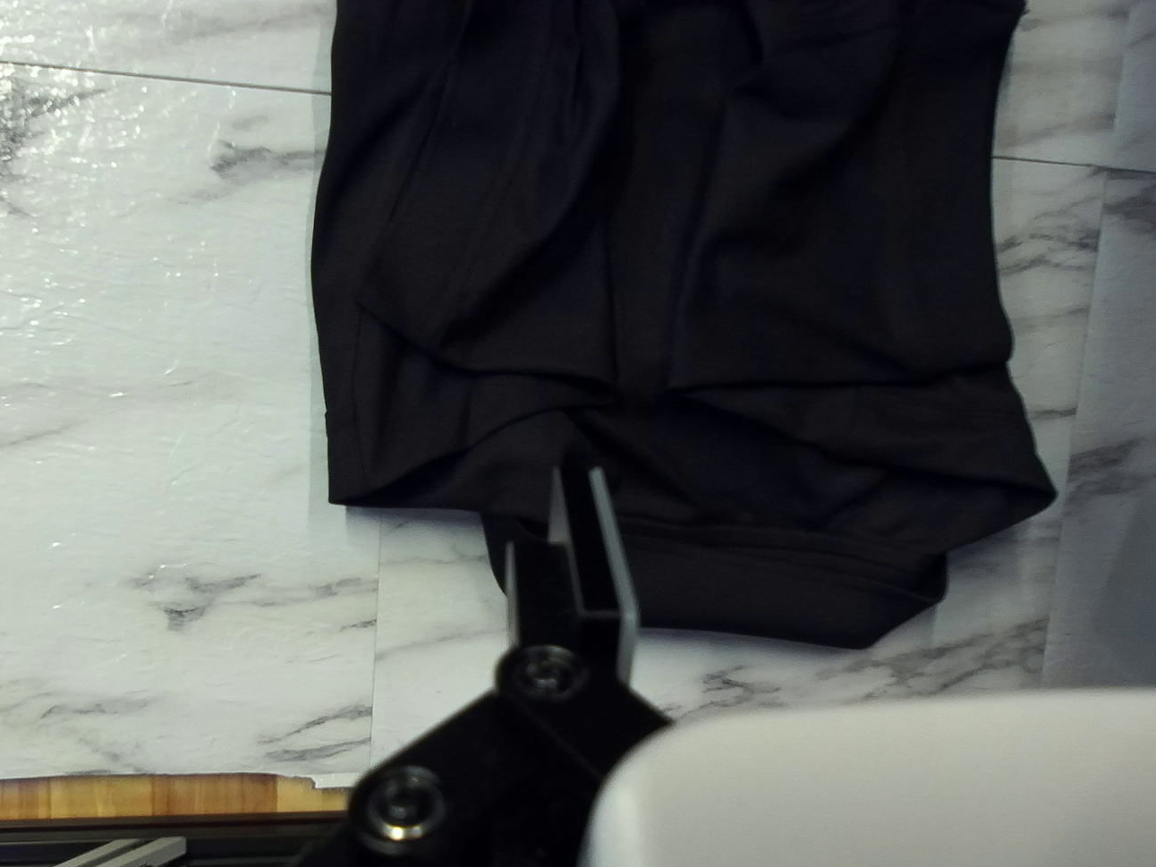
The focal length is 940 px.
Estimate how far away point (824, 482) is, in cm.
38.6
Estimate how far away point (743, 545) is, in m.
0.387
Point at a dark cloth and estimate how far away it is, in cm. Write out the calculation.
Position in the image: (656, 280)
Opposite edges: (318, 323), (1007, 323)
Size in the image = 1007 − 318 = 689 px
Actual size ≈ 27.7 cm
Distance from the camera = focal length × actual size / size in the image = 940 × 27.7 / 689 = 37.8 cm
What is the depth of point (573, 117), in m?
0.351
